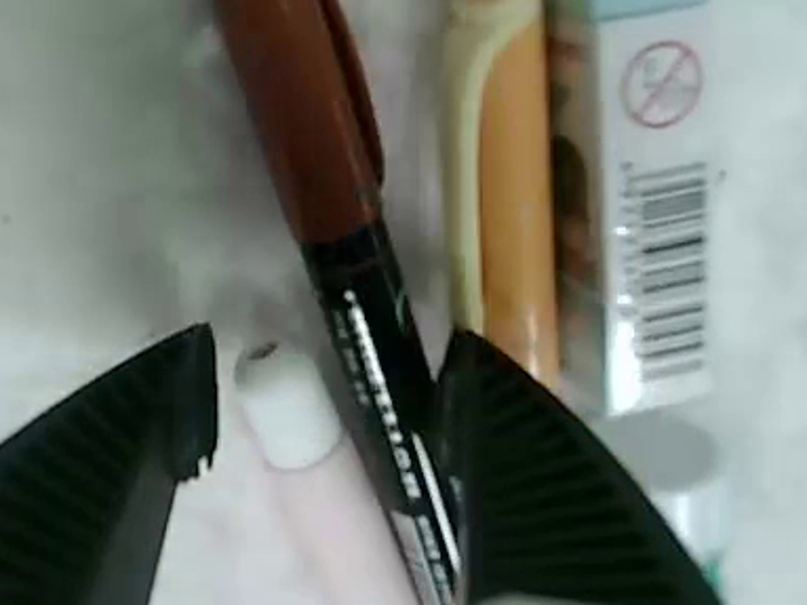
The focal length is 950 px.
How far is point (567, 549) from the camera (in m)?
0.086
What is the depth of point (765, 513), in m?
0.166
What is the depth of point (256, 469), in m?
0.146
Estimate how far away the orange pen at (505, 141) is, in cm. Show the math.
True size ≈ 1.5 cm
Edges: (442, 144), (551, 140)
Apparent size = √((551 − 442)² + (144 − 140)²) = 109 px
Distance = focal length × true size / apparent size = 950 × 1.5 / 109 = 13.1 cm
